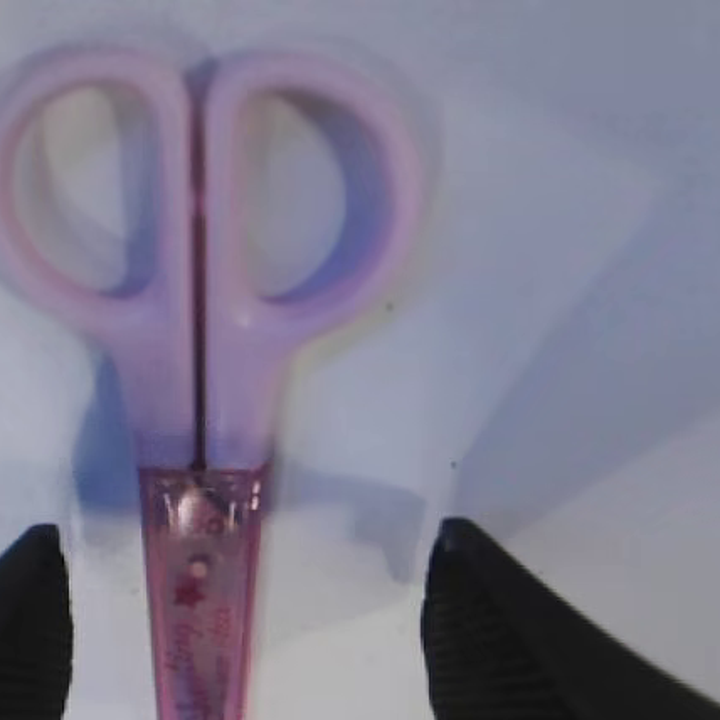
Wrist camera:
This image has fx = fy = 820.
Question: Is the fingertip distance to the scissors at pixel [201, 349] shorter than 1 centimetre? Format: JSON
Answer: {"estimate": false}

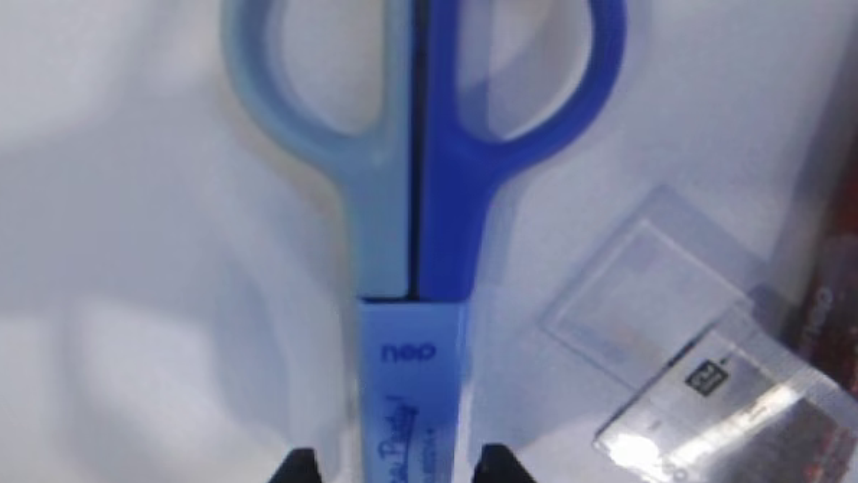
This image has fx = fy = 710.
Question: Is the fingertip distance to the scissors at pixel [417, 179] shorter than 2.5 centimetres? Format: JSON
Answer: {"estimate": false}

